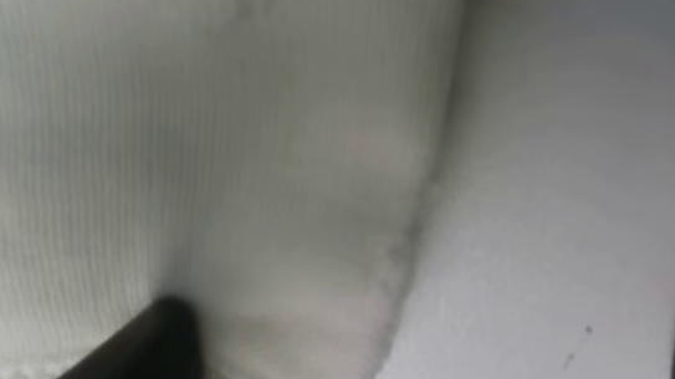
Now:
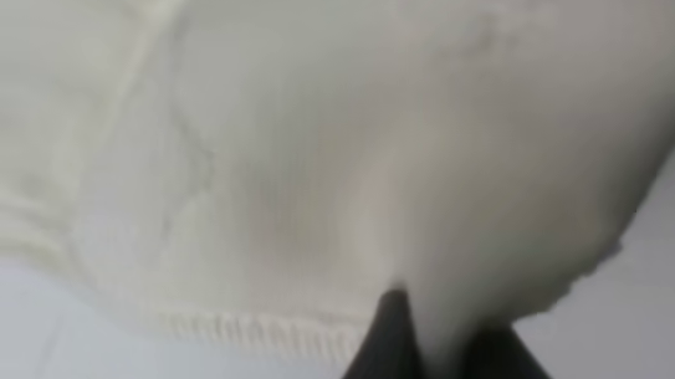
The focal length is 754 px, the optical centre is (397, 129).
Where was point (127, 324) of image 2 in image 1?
out of view
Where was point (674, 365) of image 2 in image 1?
out of view
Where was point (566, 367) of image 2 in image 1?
[544, 201]
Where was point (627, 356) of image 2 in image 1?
[626, 153]
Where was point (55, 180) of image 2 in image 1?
out of view
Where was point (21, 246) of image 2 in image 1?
out of view
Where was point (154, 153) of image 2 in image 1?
out of view
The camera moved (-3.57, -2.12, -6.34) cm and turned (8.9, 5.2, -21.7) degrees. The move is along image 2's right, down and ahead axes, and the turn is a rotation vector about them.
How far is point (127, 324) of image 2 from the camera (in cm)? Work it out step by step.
In image 1: out of view, so can't triangulate
Depth ≈ 18.0 cm
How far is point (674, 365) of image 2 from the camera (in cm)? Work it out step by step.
In image 1: out of view, so can't triangulate
Depth ≈ 17.4 cm
